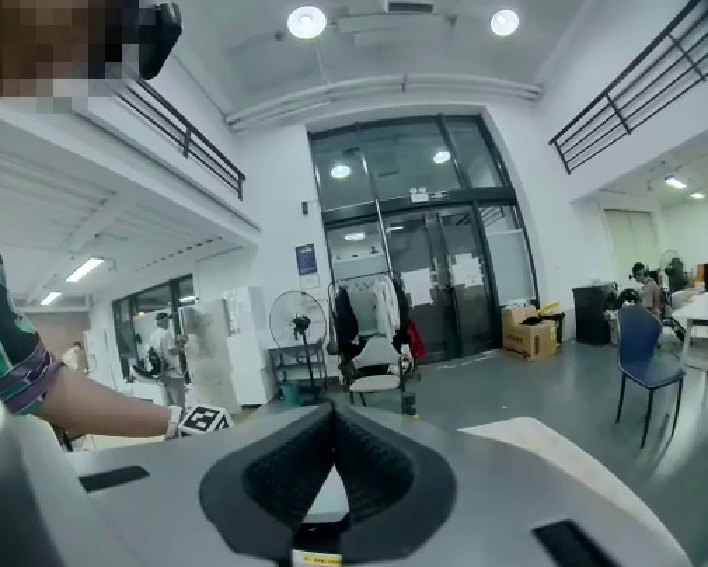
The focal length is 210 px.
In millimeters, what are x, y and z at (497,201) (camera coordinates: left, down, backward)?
(-2738, -1582, -3558)

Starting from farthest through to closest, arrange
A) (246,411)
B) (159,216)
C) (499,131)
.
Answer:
1. (499,131)
2. (246,411)
3. (159,216)

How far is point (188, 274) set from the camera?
136.52 inches

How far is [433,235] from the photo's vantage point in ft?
11.700

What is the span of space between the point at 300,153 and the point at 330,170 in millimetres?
620

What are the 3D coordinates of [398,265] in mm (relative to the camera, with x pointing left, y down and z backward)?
(-760, -298, -3549)

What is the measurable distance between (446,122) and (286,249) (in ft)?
13.723

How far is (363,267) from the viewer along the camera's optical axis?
354.8 centimetres

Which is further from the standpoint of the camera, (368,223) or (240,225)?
(368,223)

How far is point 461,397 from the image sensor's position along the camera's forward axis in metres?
2.134

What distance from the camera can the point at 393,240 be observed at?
11.747ft

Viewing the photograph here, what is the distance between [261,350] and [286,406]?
2.916 ft

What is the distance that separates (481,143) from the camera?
3.710m

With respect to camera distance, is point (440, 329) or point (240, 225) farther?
point (440, 329)

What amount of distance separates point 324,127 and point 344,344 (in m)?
4.080

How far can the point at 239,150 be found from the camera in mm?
3426

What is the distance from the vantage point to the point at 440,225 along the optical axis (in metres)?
3.578

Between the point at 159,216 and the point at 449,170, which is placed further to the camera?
the point at 449,170

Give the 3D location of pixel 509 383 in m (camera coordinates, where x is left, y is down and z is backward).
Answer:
(-1.935, 1.187, -2.132)

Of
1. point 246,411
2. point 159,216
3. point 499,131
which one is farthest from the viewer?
point 499,131

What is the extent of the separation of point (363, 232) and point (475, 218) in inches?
81.64

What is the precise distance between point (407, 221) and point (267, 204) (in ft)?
7.985

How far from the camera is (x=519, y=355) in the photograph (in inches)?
111.64
